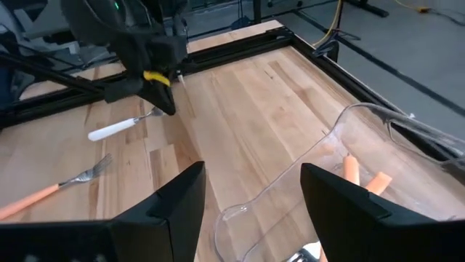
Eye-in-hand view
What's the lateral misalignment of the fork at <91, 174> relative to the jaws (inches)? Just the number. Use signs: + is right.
-10.4
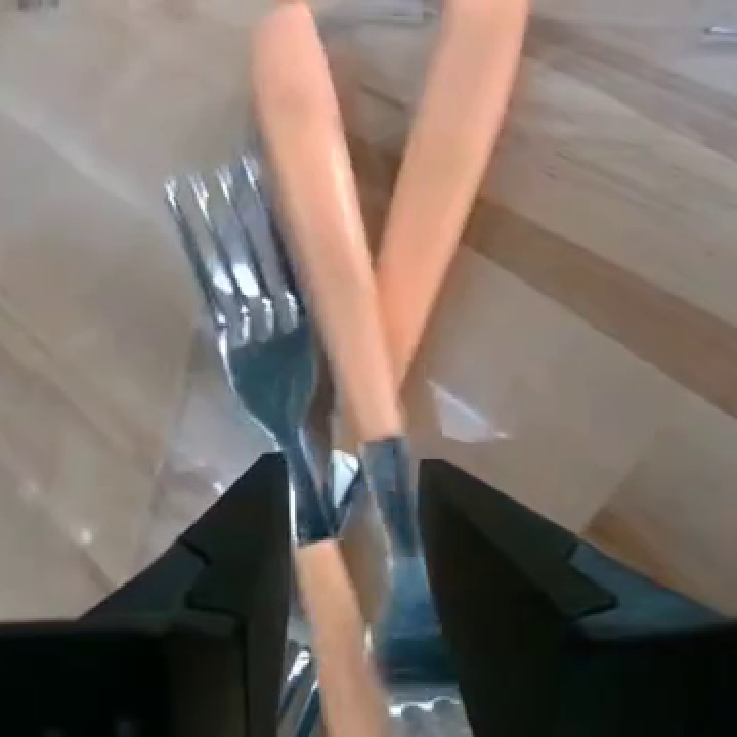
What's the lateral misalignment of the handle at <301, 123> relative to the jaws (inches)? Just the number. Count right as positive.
-0.5
